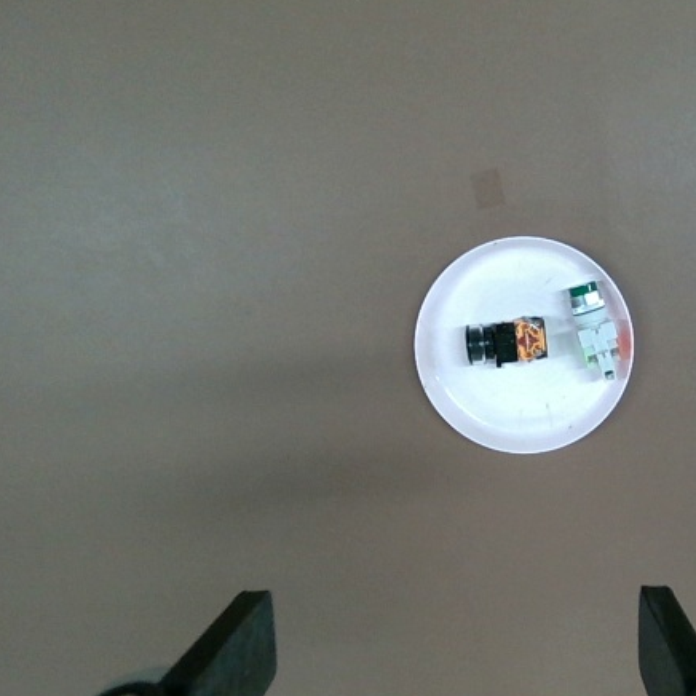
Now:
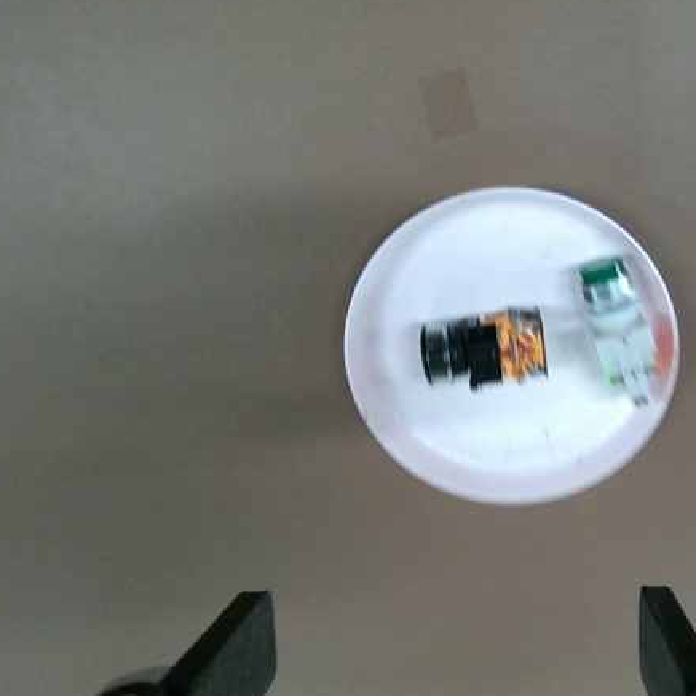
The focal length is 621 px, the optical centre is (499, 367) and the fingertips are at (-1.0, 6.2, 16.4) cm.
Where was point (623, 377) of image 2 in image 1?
[596, 356]
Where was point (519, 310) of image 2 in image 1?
[530, 317]
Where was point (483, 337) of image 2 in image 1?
[505, 330]
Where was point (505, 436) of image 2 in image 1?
[519, 409]
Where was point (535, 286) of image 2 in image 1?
[540, 302]
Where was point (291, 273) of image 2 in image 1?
[382, 292]
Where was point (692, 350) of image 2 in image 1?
[643, 347]
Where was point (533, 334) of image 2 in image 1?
[539, 329]
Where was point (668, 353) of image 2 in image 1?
[627, 346]
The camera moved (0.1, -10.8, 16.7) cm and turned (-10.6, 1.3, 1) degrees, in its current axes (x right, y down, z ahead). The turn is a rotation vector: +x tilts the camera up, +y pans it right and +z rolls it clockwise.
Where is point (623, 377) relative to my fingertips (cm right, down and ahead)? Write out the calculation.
Same point in image 1: (596, 356)
Lens distortion: small
With the camera's turn undone = (596, 356) rotated by (10.6, -1.3, -1) degrees = (582, 238)
Shift in y = 238 - 377 = -139 px
Pixels from centre = 238 - 367 = -129 px
Depth = (focal length × move down - pixels from centre × move ahead) / shift = (621 × (-10.8) - (-129) × 16.7) / (-139) = (-6706.8 - (-2154.3)) / (-139) = -4552.5 / (-139) = 32.8 cm
Right of the camera = (x - centre x) × depth / focal length = (623 - 499) × 32.8 / 621 = 6.5 cm
Down from the camera = (y - centre y) × depth / focal length = (377 - 367) × 32.8 / 621 = 0.5 cm
From the fingertips = (right, down, depth) - fingertips = (6.5, 0.5, 32.8) - (-1.0, 6.2, 16.4) = (7.5, -5.7, 16.4) cm
If I closed now, would that point be between the fingertips? no
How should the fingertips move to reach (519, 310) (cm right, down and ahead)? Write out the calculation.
Same point in image 1: (530, 317)
Lens distortion: small
With the camera's turn undone = (530, 317) rotated by (10.6, -1.3, -1) degrees = (515, 198)
Shift in y = 198 - 310 = -112 px
Pixels from centre = 198 - 367 = -169 px
Depth = (focal length × move down - pixels from centre × move ahead) / shift = (621 × (-10.8) - (-169) × 16.7) / (-112) = (-6706.8 - (-2822.3)) / (-112) = -3884.5 / (-112) = 34.7 cm
Right of the camera = (x - centre x) × depth / focal length = (519 - 499) × 34.7 / 621 = 1.1 cm
Down from the camera = (y - centre y) × depth / focal length = (310 - 367) × 34.7 / 621 = -3.2 cm
From the fingertips = (right, down, depth) - fingertips = (1.1, -3.2, 34.7) - (-1.0, 6.2, 16.4) = (2.1, -9.4, 18.3) cm
If I closed now, would that point be between the fingertips? no
